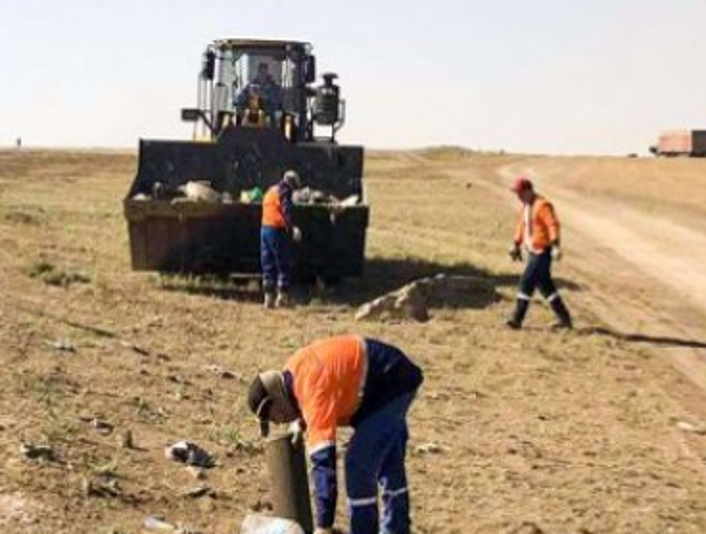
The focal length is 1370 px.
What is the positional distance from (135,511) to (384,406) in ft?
7.15

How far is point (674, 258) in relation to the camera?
96.9 feet

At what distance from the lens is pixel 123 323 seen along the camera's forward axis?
1707 cm

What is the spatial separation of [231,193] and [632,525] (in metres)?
11.5

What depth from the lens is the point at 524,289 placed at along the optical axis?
1837 cm

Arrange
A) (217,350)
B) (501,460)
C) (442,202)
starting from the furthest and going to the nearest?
(442,202), (217,350), (501,460)

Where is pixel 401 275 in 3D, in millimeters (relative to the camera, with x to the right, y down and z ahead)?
(816, 144, 23172)

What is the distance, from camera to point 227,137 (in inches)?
828

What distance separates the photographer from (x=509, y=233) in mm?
34607

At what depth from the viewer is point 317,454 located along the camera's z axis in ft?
27.6

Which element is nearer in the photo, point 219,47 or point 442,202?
point 219,47

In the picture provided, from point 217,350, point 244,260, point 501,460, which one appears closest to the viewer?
point 501,460

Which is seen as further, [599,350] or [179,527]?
[599,350]

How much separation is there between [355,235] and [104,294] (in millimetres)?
3804

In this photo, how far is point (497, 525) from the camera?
33.6ft

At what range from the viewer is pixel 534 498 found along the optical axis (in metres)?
11.0

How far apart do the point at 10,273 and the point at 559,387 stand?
29.1 ft

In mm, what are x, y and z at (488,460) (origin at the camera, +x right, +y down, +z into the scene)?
(1174, 1682, 12071)

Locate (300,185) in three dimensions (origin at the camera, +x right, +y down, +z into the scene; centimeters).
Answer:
(-80, -123, 2070)

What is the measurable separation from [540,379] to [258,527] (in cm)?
750

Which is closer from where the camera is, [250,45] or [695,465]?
[695,465]

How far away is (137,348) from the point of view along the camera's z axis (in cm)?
1546

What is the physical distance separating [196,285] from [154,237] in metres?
0.94
